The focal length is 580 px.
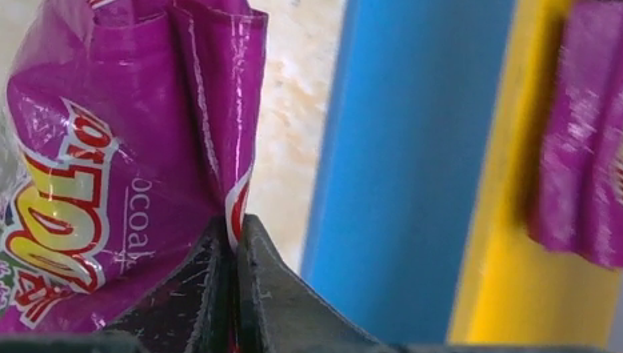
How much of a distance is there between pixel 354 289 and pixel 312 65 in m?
0.184

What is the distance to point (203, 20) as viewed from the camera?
11.8 centimetres

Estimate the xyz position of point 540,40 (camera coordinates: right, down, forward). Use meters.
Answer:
(0.122, -0.073, 0.318)

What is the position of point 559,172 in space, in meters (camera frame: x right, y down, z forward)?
(0.128, -0.003, 0.314)

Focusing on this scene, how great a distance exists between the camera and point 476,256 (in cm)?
33.5

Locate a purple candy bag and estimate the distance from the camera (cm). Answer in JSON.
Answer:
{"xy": [112, 152], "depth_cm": 12.4}

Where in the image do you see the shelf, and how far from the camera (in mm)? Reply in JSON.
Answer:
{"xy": [392, 84], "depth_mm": 450}

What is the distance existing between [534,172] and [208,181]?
0.253 metres

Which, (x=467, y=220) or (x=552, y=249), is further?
(x=467, y=220)

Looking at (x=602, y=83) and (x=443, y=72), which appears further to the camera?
(x=443, y=72)

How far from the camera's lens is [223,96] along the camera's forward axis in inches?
4.75

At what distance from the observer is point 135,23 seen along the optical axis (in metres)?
0.120

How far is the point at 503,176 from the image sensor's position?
0.326 meters

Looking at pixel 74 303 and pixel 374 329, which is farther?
pixel 374 329

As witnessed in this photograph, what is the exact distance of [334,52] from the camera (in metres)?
0.418

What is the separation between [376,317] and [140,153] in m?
0.405

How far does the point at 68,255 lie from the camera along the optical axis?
0.427ft

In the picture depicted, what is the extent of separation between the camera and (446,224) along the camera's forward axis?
0.537 meters

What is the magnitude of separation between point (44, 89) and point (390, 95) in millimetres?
353
